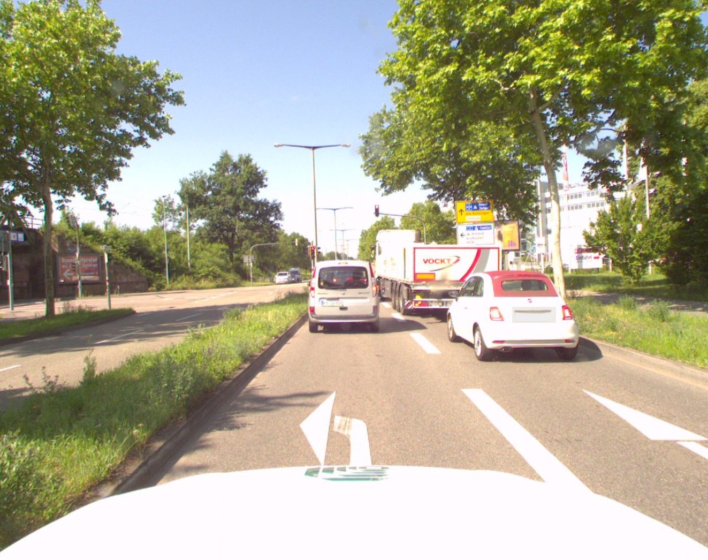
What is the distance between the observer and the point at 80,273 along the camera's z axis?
4339cm

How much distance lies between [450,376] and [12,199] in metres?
20.7

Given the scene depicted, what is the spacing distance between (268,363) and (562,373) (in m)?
4.49

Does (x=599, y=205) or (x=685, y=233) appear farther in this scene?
(x=599, y=205)

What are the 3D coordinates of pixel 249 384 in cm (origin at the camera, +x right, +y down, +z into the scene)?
(-143, 140, 702)

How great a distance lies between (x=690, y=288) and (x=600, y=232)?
7.18 m

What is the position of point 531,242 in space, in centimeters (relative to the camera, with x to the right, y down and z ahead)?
(1652, -345, 4914)

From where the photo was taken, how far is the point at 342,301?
12.5 m

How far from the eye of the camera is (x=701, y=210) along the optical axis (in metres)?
18.7

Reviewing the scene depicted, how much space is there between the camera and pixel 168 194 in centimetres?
6697

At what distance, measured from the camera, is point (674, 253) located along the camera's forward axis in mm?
21818

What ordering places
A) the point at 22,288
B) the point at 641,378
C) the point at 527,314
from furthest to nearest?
the point at 22,288
the point at 527,314
the point at 641,378

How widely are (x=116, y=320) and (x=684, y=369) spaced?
19763 millimetres

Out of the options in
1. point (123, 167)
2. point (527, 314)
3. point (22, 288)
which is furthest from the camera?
point (22, 288)

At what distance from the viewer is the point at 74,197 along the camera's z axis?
23.2 meters

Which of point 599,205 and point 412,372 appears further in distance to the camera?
point 599,205

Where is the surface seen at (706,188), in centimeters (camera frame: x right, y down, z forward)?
(1203, -309, 1810)

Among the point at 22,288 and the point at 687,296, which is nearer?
the point at 687,296

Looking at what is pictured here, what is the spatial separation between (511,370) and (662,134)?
40.1ft

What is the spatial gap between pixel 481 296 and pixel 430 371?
6.54 ft

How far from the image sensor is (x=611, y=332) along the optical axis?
10.0 metres

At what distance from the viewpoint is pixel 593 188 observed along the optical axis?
20.3 meters

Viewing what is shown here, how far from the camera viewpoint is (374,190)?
1179 inches
